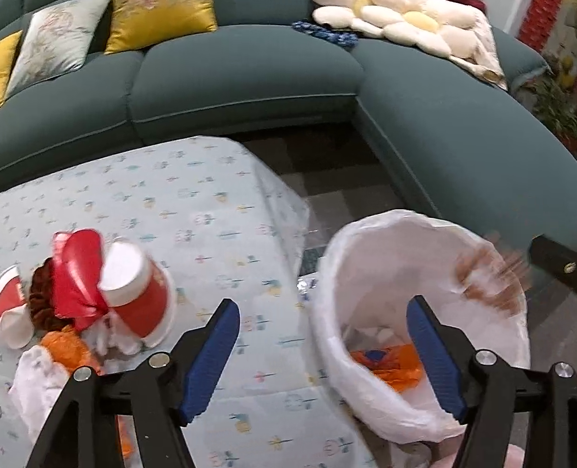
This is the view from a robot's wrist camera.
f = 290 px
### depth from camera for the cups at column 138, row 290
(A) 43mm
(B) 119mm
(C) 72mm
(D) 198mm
D

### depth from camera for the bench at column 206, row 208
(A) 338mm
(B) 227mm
A

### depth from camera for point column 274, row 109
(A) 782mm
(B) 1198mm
A

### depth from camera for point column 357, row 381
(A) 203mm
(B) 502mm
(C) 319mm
A

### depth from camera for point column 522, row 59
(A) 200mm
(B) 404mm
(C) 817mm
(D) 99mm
C

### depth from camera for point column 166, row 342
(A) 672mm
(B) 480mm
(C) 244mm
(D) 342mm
C

